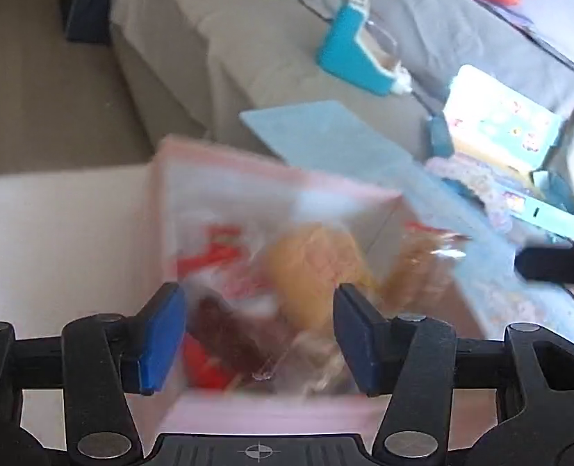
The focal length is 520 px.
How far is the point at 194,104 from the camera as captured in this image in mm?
1048

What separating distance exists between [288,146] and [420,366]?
0.70 metres

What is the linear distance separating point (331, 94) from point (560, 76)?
1.780 feet

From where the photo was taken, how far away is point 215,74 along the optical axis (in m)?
0.96

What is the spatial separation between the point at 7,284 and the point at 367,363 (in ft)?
0.78

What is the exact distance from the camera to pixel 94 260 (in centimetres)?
31.1

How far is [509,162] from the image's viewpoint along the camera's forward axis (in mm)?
1064

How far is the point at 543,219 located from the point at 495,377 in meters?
0.87

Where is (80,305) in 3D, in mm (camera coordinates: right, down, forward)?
(-117, 44, 280)

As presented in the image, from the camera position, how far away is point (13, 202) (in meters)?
0.31

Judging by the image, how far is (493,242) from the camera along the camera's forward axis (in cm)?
72.1

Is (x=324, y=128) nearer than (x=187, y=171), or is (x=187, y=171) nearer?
(x=187, y=171)

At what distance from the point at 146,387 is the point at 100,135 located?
4.559 ft

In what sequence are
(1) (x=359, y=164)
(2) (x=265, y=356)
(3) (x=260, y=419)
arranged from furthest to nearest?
(1) (x=359, y=164) > (2) (x=265, y=356) > (3) (x=260, y=419)

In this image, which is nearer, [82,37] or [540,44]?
[540,44]

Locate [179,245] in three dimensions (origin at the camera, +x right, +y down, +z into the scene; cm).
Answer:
(-6.9, 0.9, 33.0)

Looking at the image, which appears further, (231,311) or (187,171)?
(187,171)

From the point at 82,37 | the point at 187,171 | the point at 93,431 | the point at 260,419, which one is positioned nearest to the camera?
the point at 93,431

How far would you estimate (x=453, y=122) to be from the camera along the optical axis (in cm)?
104.7

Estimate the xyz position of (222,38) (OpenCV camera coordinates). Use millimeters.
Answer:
(-132, -403, 1025)

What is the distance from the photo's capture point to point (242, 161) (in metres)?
0.35

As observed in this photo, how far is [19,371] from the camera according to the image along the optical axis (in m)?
0.08

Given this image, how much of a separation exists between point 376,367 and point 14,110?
145.2cm
